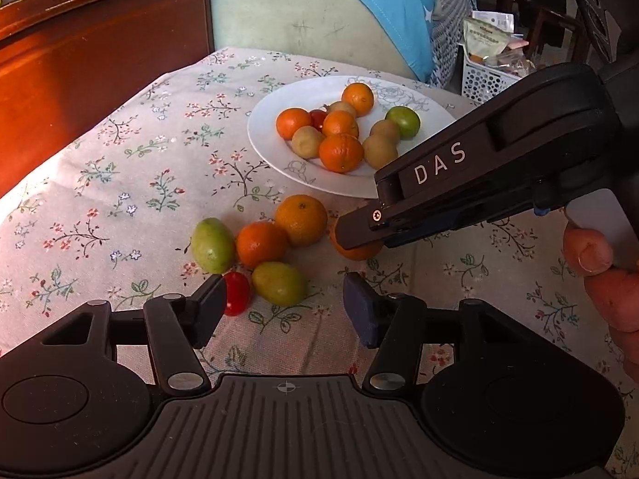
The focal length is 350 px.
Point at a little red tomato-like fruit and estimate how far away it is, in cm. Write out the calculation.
Position in the image: (236, 283)
Edges: (236, 271), (238, 315)
Span in pixels = sqrt((238 - 236)^2 + (315 - 271)^2) = 44 px
Real span: about 2.4 cm
Depth = focal length * real span / span in pixels = 350 * 2.4 / 44 = 19.1 cm
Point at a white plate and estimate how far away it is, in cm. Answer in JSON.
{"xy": [308, 94], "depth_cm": 35.9}
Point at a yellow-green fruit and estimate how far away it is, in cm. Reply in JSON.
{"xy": [385, 127], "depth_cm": 27.7}
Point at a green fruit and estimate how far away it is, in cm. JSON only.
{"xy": [213, 244], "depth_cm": 19.4}
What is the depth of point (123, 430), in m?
0.04
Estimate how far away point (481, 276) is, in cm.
19.7
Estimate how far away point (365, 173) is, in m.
0.27
